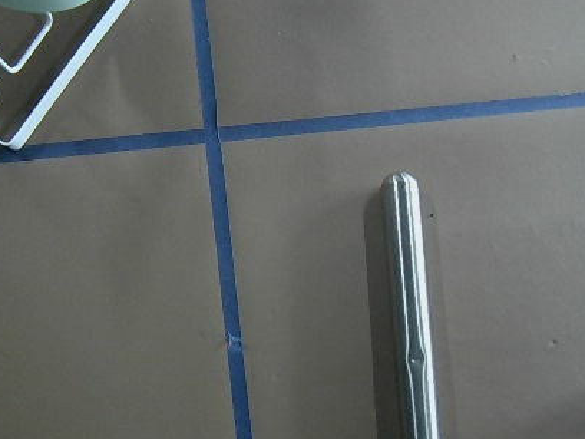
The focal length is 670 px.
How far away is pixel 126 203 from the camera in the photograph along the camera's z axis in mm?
431

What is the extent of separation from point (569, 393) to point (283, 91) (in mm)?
272

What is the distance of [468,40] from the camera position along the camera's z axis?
44.9 cm

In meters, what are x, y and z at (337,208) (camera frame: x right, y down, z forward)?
(0.029, -0.007, 0.433)

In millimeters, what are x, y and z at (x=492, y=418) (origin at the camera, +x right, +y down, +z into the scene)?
(129, 128, 417)

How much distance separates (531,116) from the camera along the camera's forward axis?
44.3 cm

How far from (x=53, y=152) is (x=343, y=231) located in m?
0.191

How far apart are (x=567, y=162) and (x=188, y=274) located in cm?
26.0

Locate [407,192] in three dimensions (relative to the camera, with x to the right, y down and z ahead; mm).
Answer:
(73, -17, 419)

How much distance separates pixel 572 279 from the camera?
0.430 meters

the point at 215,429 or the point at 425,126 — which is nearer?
the point at 215,429

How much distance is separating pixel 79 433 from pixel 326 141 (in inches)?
9.49

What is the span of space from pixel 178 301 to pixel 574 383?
26.1cm

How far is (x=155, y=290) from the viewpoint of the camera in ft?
1.392

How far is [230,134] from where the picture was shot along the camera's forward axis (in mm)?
438

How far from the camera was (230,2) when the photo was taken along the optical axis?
1.474ft

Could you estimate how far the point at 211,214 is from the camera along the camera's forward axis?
1.415ft

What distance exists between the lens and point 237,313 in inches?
16.67

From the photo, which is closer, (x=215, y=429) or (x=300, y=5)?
(x=215, y=429)

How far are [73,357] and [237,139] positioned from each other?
6.75 inches
